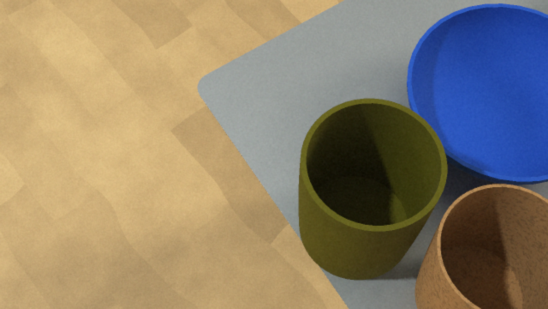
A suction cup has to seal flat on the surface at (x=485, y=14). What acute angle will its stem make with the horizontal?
roughly 12 deg
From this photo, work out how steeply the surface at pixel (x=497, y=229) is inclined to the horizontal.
roughly 87 deg
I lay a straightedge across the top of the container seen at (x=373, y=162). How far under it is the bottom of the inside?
roughly 10 cm
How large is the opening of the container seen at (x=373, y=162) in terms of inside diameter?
roughly 8 cm
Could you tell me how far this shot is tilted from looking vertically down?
roughly 26 deg
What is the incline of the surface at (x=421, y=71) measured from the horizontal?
roughly 56 deg
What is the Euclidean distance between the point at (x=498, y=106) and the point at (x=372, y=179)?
roughly 11 cm
